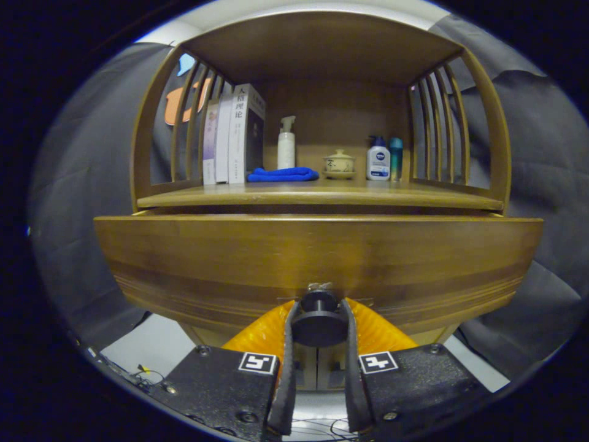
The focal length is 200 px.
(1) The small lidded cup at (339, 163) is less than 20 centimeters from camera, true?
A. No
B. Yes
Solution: A.
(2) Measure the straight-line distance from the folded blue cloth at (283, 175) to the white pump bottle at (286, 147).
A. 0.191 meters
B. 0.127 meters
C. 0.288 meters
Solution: B.
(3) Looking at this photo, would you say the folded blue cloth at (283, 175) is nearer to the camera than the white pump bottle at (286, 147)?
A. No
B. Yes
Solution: B.
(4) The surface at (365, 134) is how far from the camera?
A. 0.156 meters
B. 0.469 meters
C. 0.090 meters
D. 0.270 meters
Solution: B.
